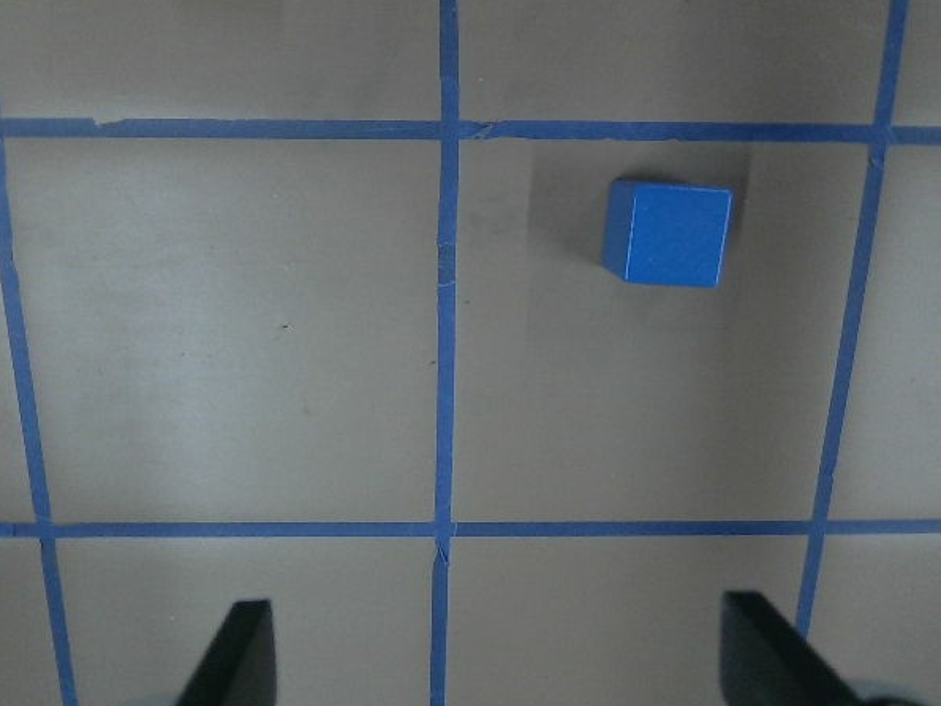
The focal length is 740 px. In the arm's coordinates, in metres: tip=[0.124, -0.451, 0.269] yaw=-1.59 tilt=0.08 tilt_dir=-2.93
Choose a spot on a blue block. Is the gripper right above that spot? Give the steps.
Blue block: at (665, 239)
Where the gripper would land: (449, 354)
Offset right in the image ≈ 0.108 m
Offset up in the image ≈ 0.067 m
Image right, in the arm's axes = (cos(yaw), sin(yaw)) = (cos(-1.59), sin(-1.59)) = (-0.019, -1.000)
Image up, in the arm's axes = (-sin(yaw), cos(yaw)) = (1.000, -0.019)
Move = offset right × image right + offset up × image up = 0.108 × (-0.019, -1.000) + 0.067 × (1.000, -0.019) = (0.065, -0.109) m
Target = tip + move = (0.124, -0.451) + (0.065, -0.109) = (0.189, -0.560) m
Length of the move = √(0.065² + (-0.109)²) = 0.127 m
Lined up (within 0.02 m)? 0.127 ≥ 0.02, so no
